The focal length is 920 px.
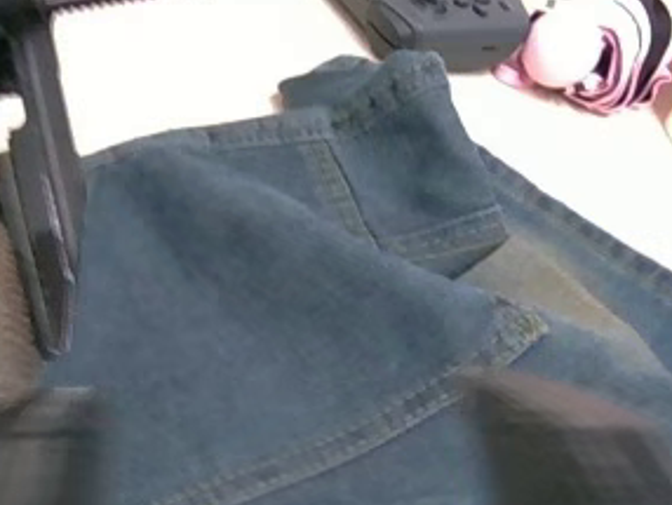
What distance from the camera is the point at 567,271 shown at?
0.42 m

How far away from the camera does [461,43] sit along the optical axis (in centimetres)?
52.6

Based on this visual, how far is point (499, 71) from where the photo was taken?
1.844 feet

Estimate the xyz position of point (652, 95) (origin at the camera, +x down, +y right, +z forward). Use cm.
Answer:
(-9.6, 19.2, 60.0)

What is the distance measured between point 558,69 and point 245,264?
0.952 feet

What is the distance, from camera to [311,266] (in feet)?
1.15

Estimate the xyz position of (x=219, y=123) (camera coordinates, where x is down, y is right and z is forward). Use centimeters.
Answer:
(-5.4, -4.9, 38.5)

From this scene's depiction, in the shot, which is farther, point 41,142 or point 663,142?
point 663,142

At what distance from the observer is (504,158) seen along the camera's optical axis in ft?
1.62

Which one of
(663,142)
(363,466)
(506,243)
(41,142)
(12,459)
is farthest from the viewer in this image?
(663,142)

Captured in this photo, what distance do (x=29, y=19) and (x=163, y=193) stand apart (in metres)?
0.14

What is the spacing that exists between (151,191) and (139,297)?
0.173 feet

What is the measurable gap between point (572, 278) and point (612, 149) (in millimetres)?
171

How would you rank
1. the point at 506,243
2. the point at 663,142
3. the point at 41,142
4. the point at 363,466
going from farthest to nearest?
the point at 663,142
the point at 506,243
the point at 363,466
the point at 41,142

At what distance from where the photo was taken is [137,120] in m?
0.40

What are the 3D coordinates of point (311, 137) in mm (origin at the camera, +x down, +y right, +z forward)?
(-49, -11, 403)

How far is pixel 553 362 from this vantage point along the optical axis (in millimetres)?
340

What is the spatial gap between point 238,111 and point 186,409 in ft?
0.61

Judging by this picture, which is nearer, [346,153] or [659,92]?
[346,153]

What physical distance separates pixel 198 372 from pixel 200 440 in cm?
2.7

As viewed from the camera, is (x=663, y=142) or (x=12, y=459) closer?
(x=12, y=459)

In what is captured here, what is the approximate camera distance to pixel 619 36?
0.56 m

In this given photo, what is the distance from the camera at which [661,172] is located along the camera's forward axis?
1.805 ft
